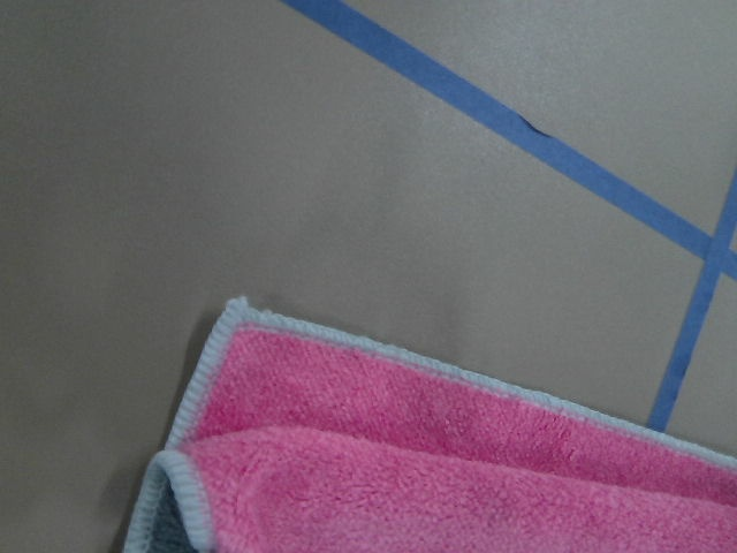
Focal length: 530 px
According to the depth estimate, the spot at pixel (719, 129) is 21.6 cm from the camera.
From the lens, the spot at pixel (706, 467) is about 21.5 cm away.
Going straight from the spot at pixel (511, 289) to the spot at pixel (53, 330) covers 14.4 cm.
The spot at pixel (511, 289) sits 18.9 cm from the camera.
